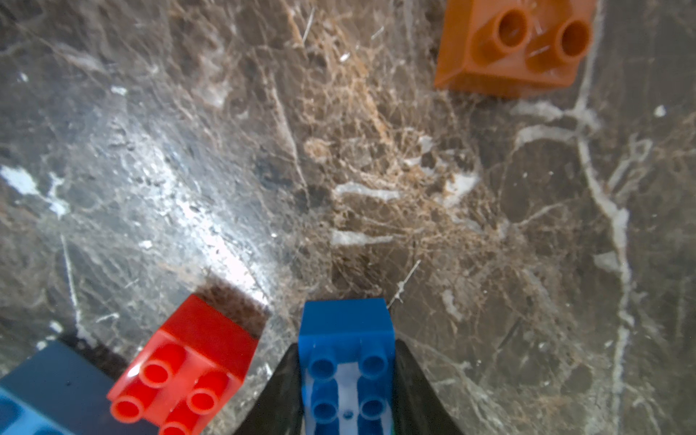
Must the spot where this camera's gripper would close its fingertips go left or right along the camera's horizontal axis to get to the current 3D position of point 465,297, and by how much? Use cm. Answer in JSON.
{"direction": "right", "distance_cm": 4.9}

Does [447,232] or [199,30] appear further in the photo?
[447,232]

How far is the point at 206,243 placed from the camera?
0.088m

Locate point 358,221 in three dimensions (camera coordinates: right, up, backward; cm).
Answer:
(0.4, -0.2, -9.1)

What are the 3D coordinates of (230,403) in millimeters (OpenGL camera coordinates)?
(-51, -76, -107)

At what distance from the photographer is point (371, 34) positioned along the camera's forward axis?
7.6 centimetres

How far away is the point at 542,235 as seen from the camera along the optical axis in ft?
0.321

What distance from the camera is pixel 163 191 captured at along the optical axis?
3.27 inches

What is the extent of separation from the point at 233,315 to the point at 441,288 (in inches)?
3.31

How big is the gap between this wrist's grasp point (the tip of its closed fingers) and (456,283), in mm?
51

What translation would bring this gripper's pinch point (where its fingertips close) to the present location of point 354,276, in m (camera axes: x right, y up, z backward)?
(0.002, 0.029, -0.001)

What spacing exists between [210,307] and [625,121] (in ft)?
0.551

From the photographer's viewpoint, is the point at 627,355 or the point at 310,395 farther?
the point at 627,355

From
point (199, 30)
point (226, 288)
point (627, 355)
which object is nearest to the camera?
point (199, 30)

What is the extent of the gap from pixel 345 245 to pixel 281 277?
0.027 meters

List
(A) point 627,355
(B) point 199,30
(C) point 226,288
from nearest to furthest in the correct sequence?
(B) point 199,30, (C) point 226,288, (A) point 627,355

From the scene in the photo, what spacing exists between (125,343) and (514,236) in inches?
6.27

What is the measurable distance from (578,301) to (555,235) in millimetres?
34

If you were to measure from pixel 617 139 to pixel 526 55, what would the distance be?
63mm

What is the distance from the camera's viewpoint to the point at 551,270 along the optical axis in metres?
0.102

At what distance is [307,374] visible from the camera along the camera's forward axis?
81 mm

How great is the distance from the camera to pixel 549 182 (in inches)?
3.65

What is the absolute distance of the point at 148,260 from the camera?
0.088 m

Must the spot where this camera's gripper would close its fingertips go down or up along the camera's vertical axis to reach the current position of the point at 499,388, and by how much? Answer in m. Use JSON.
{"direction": "down", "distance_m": 0.026}

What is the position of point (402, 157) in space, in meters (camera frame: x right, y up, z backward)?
(0.020, 0.020, -0.086)

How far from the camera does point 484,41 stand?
0.060 metres

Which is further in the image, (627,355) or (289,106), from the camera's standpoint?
(627,355)
